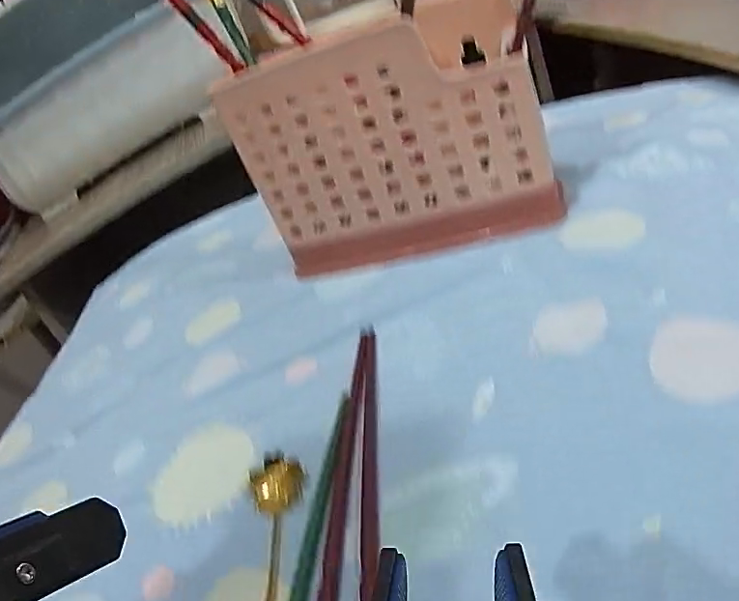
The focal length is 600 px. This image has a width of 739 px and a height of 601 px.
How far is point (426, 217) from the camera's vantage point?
0.366m

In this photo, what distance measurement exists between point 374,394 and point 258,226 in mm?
295

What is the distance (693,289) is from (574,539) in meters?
0.144

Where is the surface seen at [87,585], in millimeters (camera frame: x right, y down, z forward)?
(-150, 136, 258)

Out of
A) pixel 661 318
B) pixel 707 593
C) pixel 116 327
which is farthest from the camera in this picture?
pixel 116 327

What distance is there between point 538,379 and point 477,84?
16.7cm

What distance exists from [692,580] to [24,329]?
0.833 metres

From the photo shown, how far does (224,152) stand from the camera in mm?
718

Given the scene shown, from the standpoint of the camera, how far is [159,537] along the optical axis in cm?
26.4

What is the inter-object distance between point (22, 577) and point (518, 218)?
0.318 meters

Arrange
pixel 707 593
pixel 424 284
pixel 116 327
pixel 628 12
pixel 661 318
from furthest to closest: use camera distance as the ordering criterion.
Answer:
1. pixel 628 12
2. pixel 116 327
3. pixel 424 284
4. pixel 661 318
5. pixel 707 593

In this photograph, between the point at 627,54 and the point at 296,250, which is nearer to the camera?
the point at 296,250

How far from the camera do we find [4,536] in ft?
0.407

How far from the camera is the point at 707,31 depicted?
0.496 meters

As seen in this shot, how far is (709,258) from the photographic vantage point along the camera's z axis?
0.888 feet

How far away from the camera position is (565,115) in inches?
19.54

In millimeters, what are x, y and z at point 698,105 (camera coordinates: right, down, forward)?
(266, -178, 434)

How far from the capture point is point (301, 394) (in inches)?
12.13

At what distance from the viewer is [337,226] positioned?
0.384 meters

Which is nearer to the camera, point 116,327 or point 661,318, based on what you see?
point 661,318

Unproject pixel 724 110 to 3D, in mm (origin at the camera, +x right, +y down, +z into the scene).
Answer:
(278, -170, 412)

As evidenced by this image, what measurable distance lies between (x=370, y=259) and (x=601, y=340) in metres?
0.175

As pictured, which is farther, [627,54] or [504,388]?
[627,54]
